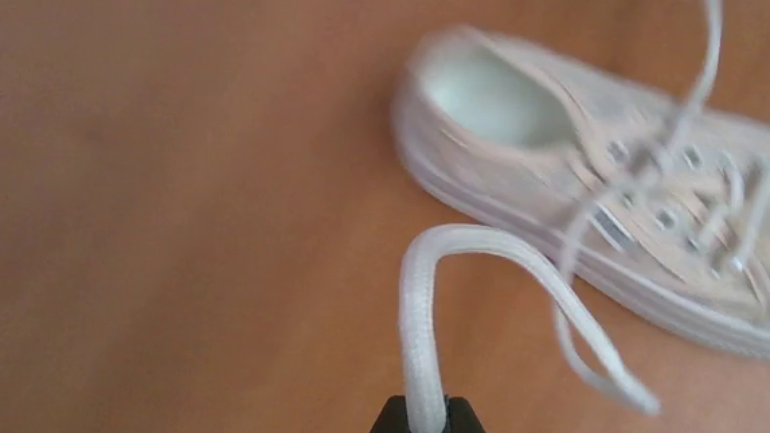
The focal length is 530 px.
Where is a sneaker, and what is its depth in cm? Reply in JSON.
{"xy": [730, 248], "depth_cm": 21.2}
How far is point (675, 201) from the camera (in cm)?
21.5
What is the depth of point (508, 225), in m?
0.246
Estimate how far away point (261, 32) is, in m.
0.314
